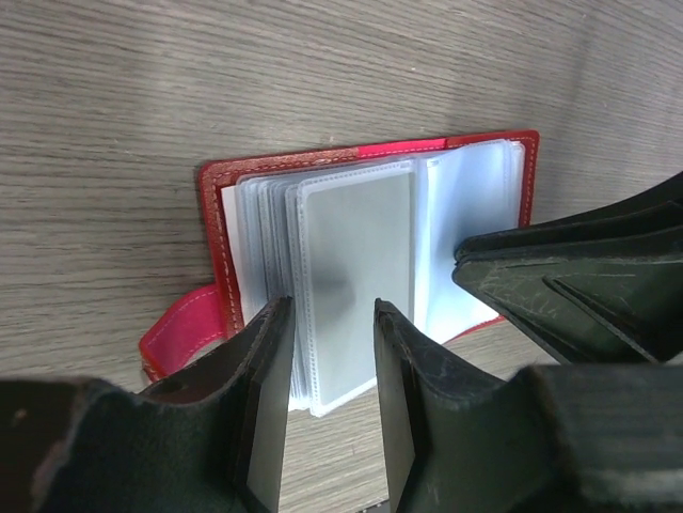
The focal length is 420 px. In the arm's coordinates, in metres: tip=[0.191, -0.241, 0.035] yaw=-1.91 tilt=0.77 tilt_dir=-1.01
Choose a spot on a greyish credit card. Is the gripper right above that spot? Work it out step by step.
Greyish credit card: at (358, 267)
Spot straight below the gripper: (325, 305)
Offset right in the image ≈ 0.014 m
Offset up in the image ≈ 0.010 m
Image right, in the arm's axes = (cos(yaw), sin(yaw)) = (cos(-1.91), sin(-1.91)) = (-0.333, -0.943)
Image up, in the arm's axes = (-sin(yaw), cos(yaw)) = (0.943, -0.333)
Move = offset right · image right + offset up · image up = 0.014 · (-0.333, -0.943) + 0.010 · (0.943, -0.333) = (0.005, -0.017) m
Goal = tip + move = (0.191, -0.241) + (0.005, -0.017) = (0.196, -0.258) m
Distance to move = √(0.005² + (-0.017)²) = 0.018 m
Lined up (within 0.02 m)? 0.018 < 0.02, so yes
